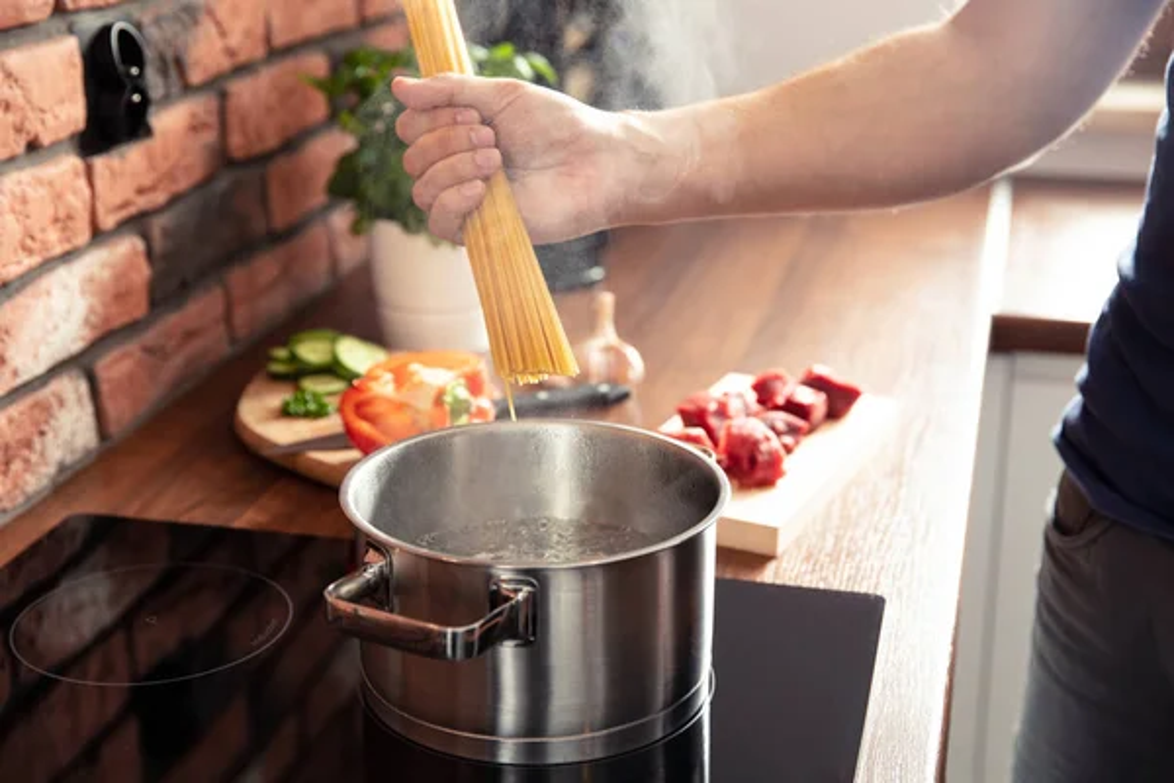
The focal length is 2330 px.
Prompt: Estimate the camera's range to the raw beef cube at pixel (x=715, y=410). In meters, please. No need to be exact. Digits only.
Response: 1.7

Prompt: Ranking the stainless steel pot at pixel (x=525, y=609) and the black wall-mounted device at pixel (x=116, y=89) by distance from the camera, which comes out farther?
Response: black wall-mounted device

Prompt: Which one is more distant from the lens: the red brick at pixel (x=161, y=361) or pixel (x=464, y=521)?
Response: red brick at pixel (x=161, y=361)

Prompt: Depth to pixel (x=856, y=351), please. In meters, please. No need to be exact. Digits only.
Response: 1.9

